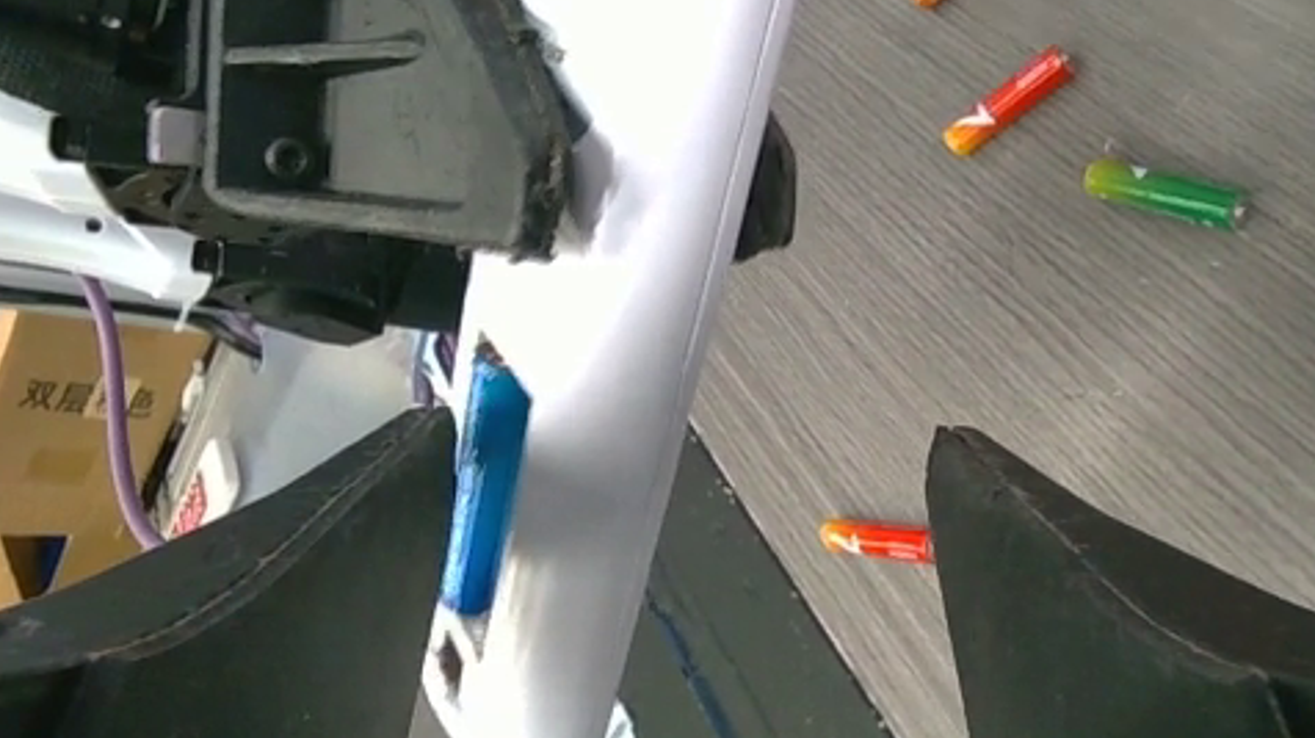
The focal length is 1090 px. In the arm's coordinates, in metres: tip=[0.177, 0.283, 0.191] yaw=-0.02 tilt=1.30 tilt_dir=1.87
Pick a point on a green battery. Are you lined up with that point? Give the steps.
Green battery: pixel (1136, 186)
Where the gripper would land if it went straight down: (688, 439)
Error right in the image ≈ -0.010 m (measured in the arm's xy plane; from this camera angle, the point appears right of the landing spot)
Error up in the image ≈ 0.085 m
Image right, in the arm's axes = (cos(yaw), sin(yaw)) = (cos(-0.02), sin(-0.02)) = (1.000, -0.020)
Image up, in the arm's axes = (-sin(yaw), cos(yaw)) = (0.020, 1.000)
Move = error right × image right + error up × image up = -0.010 × (1.000, -0.020) + 0.085 × (0.020, 1.000) = (-0.008, 0.085) m
Goal = tip + move = (0.177, 0.283) + (-0.008, 0.085) = (0.169, 0.368) m
Distance to move = √((-0.008)² + 0.085²) = 0.085 m
Lined up (within 0.02 m)? 0.085 ≥ 0.02, so no
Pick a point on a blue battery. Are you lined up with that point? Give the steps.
Blue battery: pixel (498, 407)
Where the gripper would land if it went straight down: (688, 439)
Error right in the image ≈ -0.009 m
Error up in the image ≈ 0.002 m
Image right, in the arm's axes = (cos(yaw), sin(yaw)) = (cos(-0.02), sin(-0.02)) = (1.000, -0.020)
Image up, in the arm's axes = (-sin(yaw), cos(yaw)) = (0.020, 1.000)
Move = error right × image right + error up × image up = -0.009 × (1.000, -0.020) + 0.002 × (0.020, 1.000) = (-0.009, 0.002) m
Goal = tip + move = (0.177, 0.283) + (-0.009, 0.002) = (0.168, 0.285) m
Distance to move = √((-0.009)² + 0.002²) = 0.009 m
Lined up (within 0.02 m)? 0.009 < 0.02, so yes
